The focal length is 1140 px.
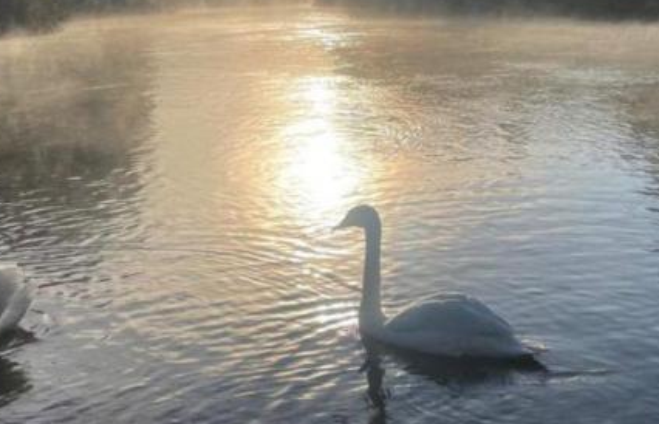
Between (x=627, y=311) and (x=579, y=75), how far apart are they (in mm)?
23821

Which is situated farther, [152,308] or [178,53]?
[178,53]

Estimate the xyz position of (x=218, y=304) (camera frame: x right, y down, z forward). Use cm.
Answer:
(-116, 97, 1201)

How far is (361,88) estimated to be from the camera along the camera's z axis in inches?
1282

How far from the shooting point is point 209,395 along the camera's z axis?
955 cm

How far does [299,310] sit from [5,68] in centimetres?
3132

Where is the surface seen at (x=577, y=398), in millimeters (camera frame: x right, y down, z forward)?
(2030, 1524, 9236)

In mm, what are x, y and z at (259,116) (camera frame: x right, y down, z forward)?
(-1654, -2241, 26808)

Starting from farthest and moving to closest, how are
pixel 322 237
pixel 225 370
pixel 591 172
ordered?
pixel 591 172 → pixel 322 237 → pixel 225 370

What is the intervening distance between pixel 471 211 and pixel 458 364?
6.05m

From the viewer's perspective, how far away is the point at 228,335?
36.2 ft

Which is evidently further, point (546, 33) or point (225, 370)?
point (546, 33)

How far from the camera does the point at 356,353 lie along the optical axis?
1048cm

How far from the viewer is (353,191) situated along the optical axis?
17.5m

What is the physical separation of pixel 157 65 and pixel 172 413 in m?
34.3

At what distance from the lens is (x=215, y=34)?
207ft

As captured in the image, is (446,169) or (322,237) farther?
(446,169)

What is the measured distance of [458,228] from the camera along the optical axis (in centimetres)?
1497

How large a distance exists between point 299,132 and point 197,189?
21.1 ft

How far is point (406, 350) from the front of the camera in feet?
34.2

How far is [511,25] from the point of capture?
65705 mm

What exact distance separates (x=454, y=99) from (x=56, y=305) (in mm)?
18344

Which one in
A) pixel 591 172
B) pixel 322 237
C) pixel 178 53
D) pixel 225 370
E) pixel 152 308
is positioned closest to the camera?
pixel 225 370
